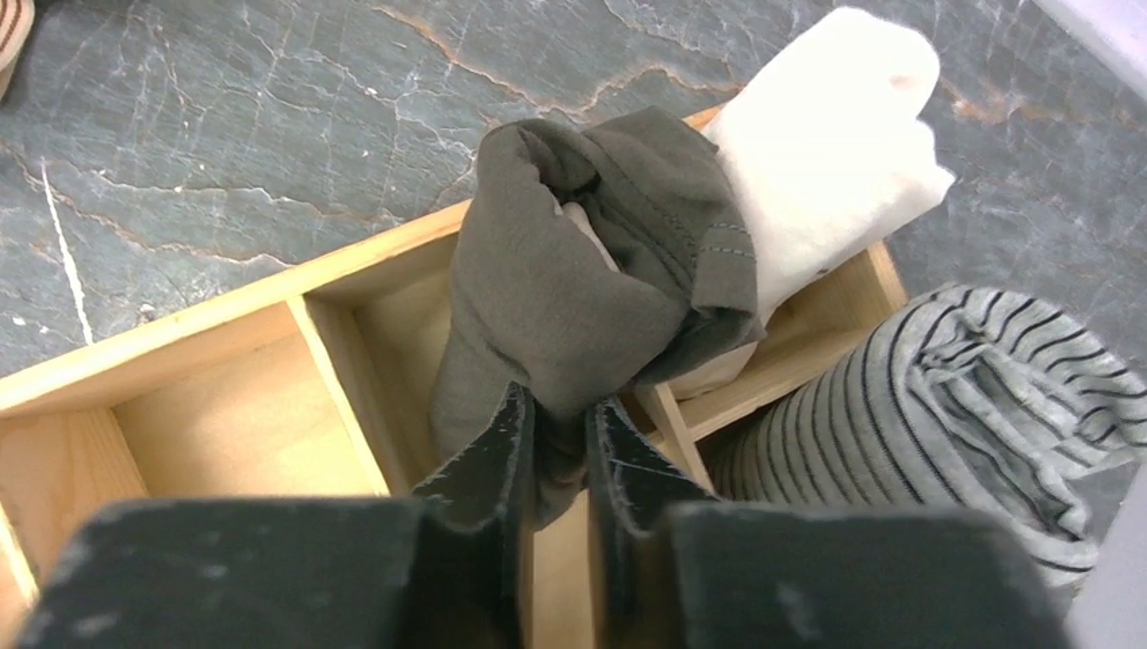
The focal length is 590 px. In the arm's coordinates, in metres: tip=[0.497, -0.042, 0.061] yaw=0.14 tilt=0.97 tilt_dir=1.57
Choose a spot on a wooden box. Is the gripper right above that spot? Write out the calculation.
Wooden box: at (256, 395)
Where the gripper would land: (564, 392)
Gap right in the picture ≈ -0.089 m
Gap up in the picture ≈ -0.003 m
Picture right, in the arm's axes = (cos(yaw), sin(yaw)) = (cos(0.14), sin(0.14)) = (0.990, 0.140)
Picture up, in the arm's axes = (-sin(yaw), cos(yaw)) = (-0.140, 0.990)
Move = gap right × picture right + gap up × picture up = -0.089 × (0.990, 0.140) + (-0.003) × (-0.140, 0.990) = (-0.088, -0.015) m
Target = tip + move = (0.497, -0.042) + (-0.088, -0.015) = (0.409, -0.057) m
Distance to move = √((-0.088)² + (-0.015)²) = 0.089 m
Lined up (within 0.02 m)? 0.089 ≥ 0.02, so no
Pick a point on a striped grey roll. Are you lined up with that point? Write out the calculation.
Striped grey roll: at (981, 404)
Where the gripper would land: (564, 392)
Gap right in the picture ≈ 0.098 m
Gap up in the picture ≈ -0.003 m
Picture right, in the arm's axes = (cos(yaw), sin(yaw)) = (cos(0.14), sin(0.14)) = (0.990, 0.140)
Picture up, in the arm's axes = (-sin(yaw), cos(yaw)) = (-0.140, 0.990)
Move = gap right × picture right + gap up × picture up = 0.098 × (0.990, 0.140) + (-0.003) × (-0.140, 0.990) = (0.097, 0.011) m
Target = tip + move = (0.497, -0.042) + (0.097, 0.011) = (0.594, -0.031) m
Distance to move = √(0.097² + 0.011²) = 0.098 m
Lined up (within 0.02 m)? 0.098 ≥ 0.02, so no
